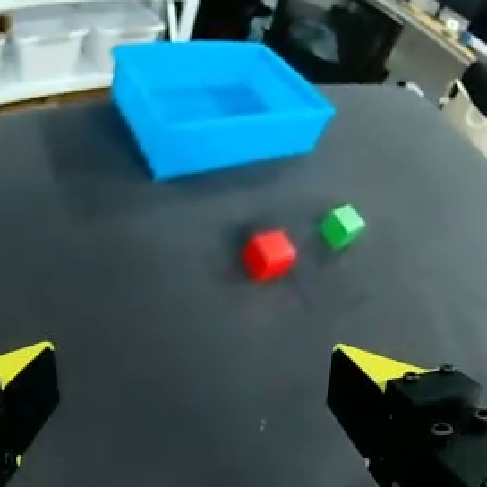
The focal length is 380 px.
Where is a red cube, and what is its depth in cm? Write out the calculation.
Position in the image: (269, 253)
Opposite edges: (241, 264), (294, 246)
Size in the image = √((294 - 241)² + (264 - 246)²) = 56 px
Physical size ≈ 5.0 cm
Depth = focal length · physical size / size in the image = 380 · 5.0 / 56 = 33.9 cm
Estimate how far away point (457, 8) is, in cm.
210.3
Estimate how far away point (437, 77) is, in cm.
236.4
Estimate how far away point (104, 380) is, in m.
0.24
